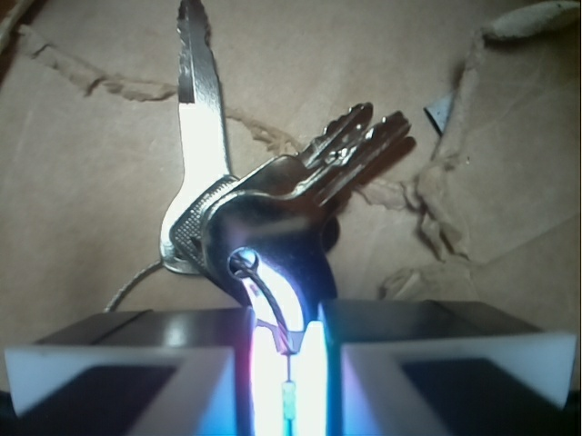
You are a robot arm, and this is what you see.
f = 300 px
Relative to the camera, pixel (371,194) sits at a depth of 0.07 m.
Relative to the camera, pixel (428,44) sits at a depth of 0.07 m.
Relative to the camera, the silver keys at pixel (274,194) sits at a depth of 0.06 m.
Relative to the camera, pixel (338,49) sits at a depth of 0.07 m.
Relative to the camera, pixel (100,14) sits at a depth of 0.06 m.
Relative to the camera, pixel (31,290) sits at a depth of 0.06 m.
